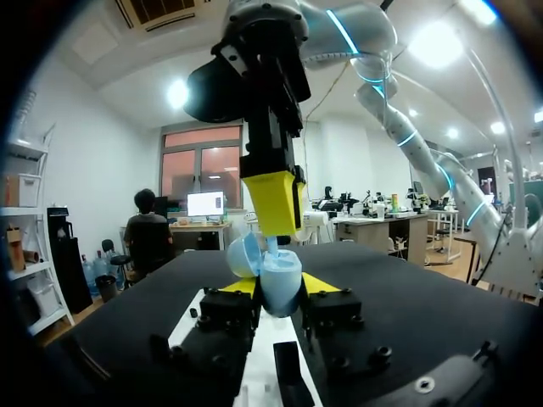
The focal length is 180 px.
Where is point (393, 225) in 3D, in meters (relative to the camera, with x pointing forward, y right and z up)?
(1.669, 1.248, -0.205)

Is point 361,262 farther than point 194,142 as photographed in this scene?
No

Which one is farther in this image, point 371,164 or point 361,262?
point 371,164

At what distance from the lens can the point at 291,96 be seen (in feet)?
0.38

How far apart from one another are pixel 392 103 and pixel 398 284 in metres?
2.92

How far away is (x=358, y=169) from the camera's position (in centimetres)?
275.8

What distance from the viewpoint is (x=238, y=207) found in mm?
2754

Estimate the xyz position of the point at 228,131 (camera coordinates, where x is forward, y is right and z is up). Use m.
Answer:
(2.798, -0.877, 1.317)

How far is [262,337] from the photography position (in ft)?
0.56

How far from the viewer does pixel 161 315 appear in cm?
19.4

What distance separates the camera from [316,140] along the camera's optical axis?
2.82 meters

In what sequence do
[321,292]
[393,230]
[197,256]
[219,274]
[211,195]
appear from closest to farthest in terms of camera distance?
1. [321,292]
2. [219,274]
3. [197,256]
4. [393,230]
5. [211,195]

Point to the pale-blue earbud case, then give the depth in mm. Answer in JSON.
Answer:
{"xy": [276, 273], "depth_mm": 94}

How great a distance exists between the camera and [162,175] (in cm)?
267.2

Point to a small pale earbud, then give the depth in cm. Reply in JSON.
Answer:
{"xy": [271, 246], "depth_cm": 10.8}

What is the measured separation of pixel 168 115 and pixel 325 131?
263.7cm

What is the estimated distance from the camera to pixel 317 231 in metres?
1.27

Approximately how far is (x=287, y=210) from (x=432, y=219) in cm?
252.0
